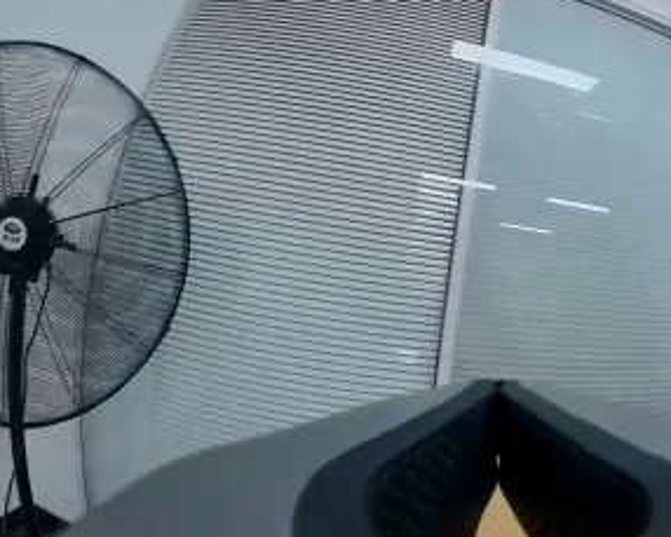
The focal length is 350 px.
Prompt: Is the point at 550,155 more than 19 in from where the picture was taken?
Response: Yes

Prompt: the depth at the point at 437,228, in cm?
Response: 89.8 cm

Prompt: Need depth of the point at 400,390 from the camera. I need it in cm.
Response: 89.9 cm

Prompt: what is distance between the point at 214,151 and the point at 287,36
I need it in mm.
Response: 410 mm

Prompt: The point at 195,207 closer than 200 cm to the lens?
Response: Yes

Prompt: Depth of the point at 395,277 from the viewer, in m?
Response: 0.911 m

